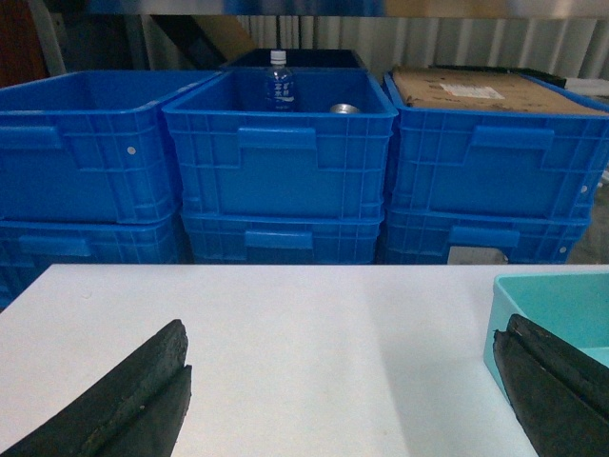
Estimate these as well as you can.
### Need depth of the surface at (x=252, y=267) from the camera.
Roughly 565 mm.

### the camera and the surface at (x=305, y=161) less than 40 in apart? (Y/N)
Y

